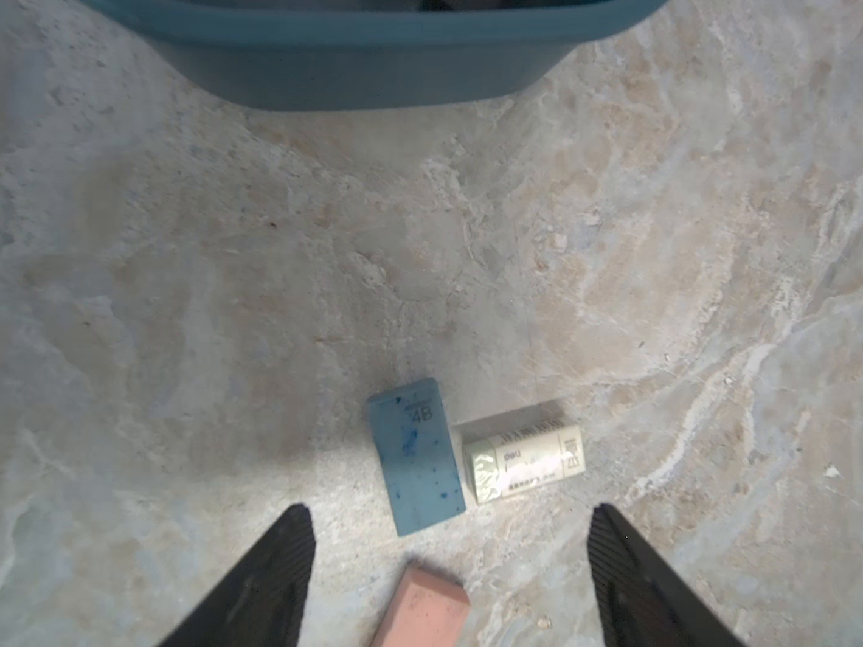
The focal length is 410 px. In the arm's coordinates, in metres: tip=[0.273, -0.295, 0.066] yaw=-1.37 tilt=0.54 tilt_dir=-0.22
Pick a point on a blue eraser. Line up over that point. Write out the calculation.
Blue eraser: at (415, 454)
Spot straight below the gripper: (423, 450)
Offset right in the picture: about -0.002 m
Offset up in the picture: about -0.002 m
Picture right, in the arm's axes = (cos(yaw), sin(yaw)) = (cos(-1.37), sin(-1.37)) = (0.199, -0.980)
Picture up, in the arm's axes = (-sin(yaw), cos(yaw)) = (0.980, 0.199)
Move = offset right * picture right + offset up * picture up = -0.002 * (0.199, -0.980) + (-0.002) * (0.980, 0.199) = (-0.002, 0.002) m
New position = tip + move = (0.273, -0.295) + (-0.002, 0.002) = (0.271, -0.293) m
Distance to move = sqrt((-0.002)^2 + 0.002^2) = 0.003 m
Lined up before the move (within 0.02 m)? 0.003 < 0.02, so yes
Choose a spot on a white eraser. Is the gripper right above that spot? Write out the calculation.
White eraser: at (523, 454)
Spot straight below the gripper: (423, 450)
Offset right in the picture: about 0.036 m
Offset up in the picture: about -0.004 m
Picture right, in the arm's axes = (cos(yaw), sin(yaw)) = (cos(-1.37), sin(-1.37)) = (0.199, -0.980)
Picture up, in the arm's axes = (-sin(yaw), cos(yaw)) = (0.980, 0.199)
Move = offset right * picture right + offset up * picture up = 0.036 * (0.199, -0.980) + (-0.004) * (0.980, 0.199) = (0.003, -0.036) m
New position = tip + move = (0.273, -0.295) + (0.003, -0.036) = (0.276, -0.331) m
Distance to move = sqrt(0.003^2 + (-0.036)^2) = 0.036 m
Lined up (within 0.02 m)? 0.036 >= 0.02, so no
